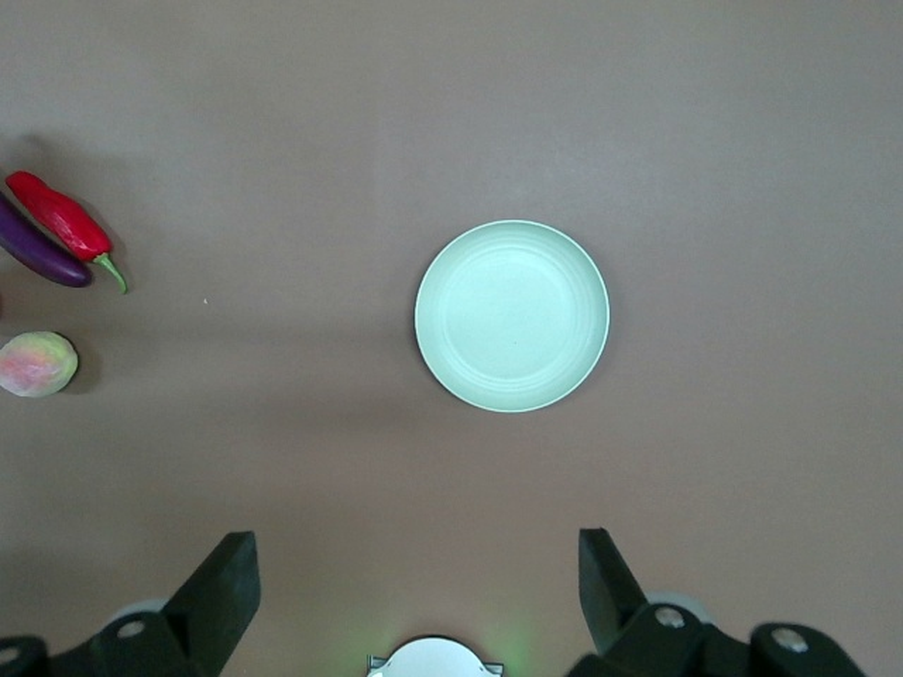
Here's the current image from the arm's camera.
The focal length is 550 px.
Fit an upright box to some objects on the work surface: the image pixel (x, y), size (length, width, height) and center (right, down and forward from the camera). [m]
- mint green plate: [512, 316], [0.219, 0.219, 0.019], [0.070, -0.024, 0.647] m

